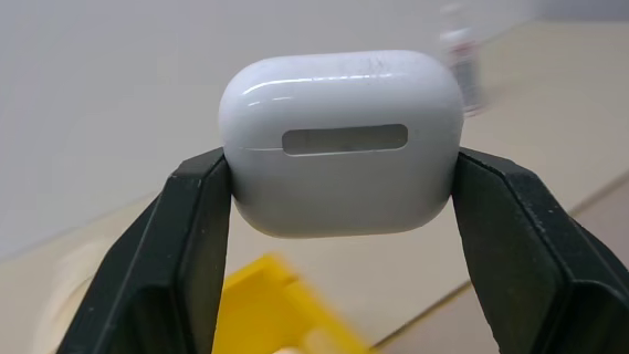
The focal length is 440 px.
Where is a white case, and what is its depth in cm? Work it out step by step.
Pixel: (341, 141)
Edges: (225, 152), (459, 137)
Span in the image = √((459 − 225)² + (152 − 137)²) = 234 px
Physical span ≈ 4.8 cm
Depth = focal length × physical span ÷ span in the image = 440 × 4.8 ÷ 234 = 9.0 cm
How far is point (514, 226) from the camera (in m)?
0.069
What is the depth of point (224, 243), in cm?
9.0
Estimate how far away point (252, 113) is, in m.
0.085
